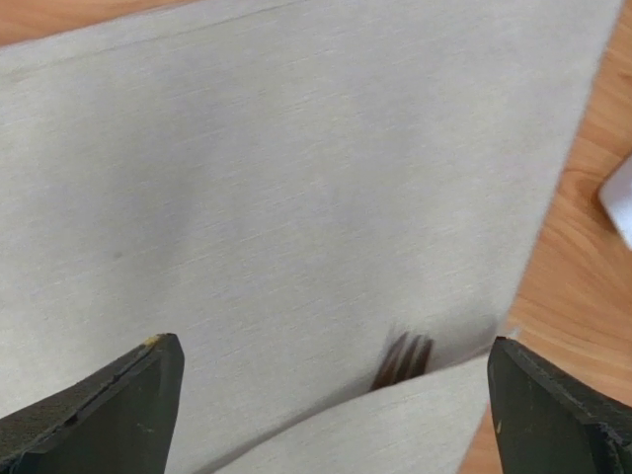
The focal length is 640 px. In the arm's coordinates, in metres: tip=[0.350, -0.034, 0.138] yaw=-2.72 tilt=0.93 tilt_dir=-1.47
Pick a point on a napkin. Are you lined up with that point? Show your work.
Napkin: pixel (142, 177)
Going straight down, the gripper lands at: (216, 313)
Offset right in the picture ≈ -0.030 m
Offset up in the picture ≈ 0.054 m
Picture right, in the arm's axes = (cos(yaw), sin(yaw)) = (cos(-2.72), sin(-2.72)) = (-0.912, -0.409)
Picture up, in the arm's axes = (-sin(yaw), cos(yaw)) = (0.409, -0.912)
Move = offset right * picture right + offset up * picture up = -0.030 * (-0.912, -0.409) + 0.054 * (0.409, -0.912) = (0.049, -0.037) m
New position = tip + move = (0.350, -0.034) + (0.049, -0.037) = (0.399, -0.071) m
Length of the move = sqrt(0.049^2 + (-0.037)^2) = 0.061 m
Lined up (within 0.02 m)? 0.061 >= 0.02, so no
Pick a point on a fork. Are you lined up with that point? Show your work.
Fork: pixel (406, 358)
Going straight down, the gripper lands at: (216, 313)
Offset right in the picture ≈ 0.091 m
Offset up in the picture ≈ -0.024 m
Picture right, in the arm's axes = (cos(yaw), sin(yaw)) = (cos(-2.72), sin(-2.72)) = (-0.912, -0.409)
Picture up, in the arm's axes = (-sin(yaw), cos(yaw)) = (0.409, -0.912)
Move = offset right * picture right + offset up * picture up = 0.091 * (-0.912, -0.409) + (-0.024) * (0.409, -0.912) = (-0.093, -0.015) m
New position = tip + move = (0.350, -0.034) + (-0.093, -0.015) = (0.257, -0.049) m
Length of the move = sqrt((-0.093)^2 + (-0.015)^2) = 0.094 m
Lined up (within 0.02 m)? 0.094 >= 0.02, so no
